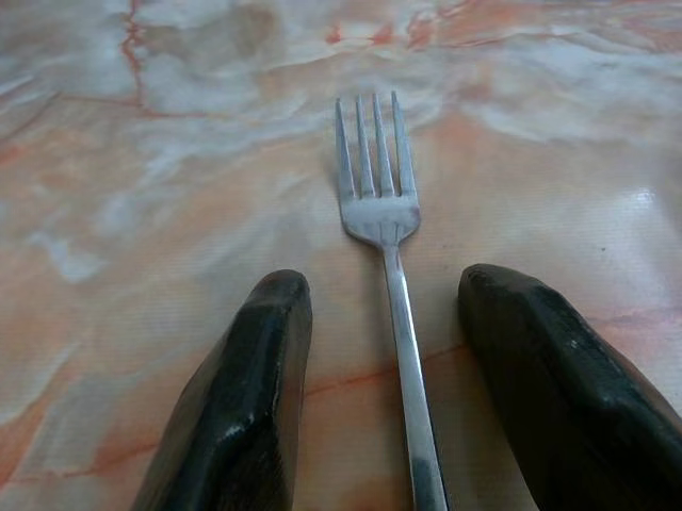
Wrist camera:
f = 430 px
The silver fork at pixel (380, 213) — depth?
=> around 12.8 cm
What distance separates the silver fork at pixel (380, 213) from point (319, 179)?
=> around 2.7 cm
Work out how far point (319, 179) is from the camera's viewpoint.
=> around 14.2 cm
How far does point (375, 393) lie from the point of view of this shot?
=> around 9.6 cm
